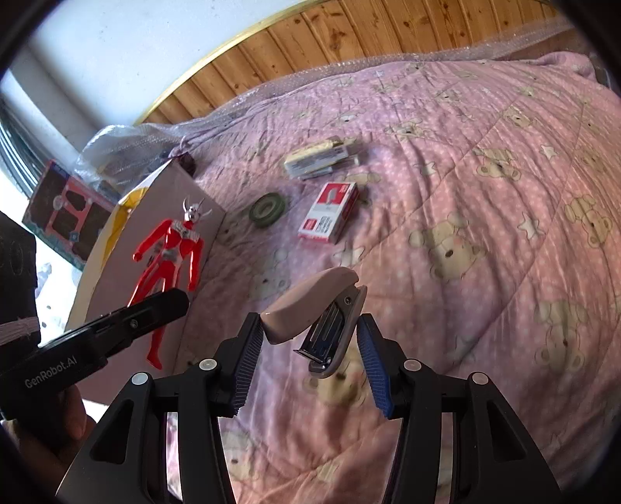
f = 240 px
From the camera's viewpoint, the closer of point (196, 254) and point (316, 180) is point (196, 254).
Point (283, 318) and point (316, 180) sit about 221 mm from each other.
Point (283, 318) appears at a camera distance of 108 mm.
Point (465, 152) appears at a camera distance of 206 mm.
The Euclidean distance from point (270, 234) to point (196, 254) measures 129 mm.
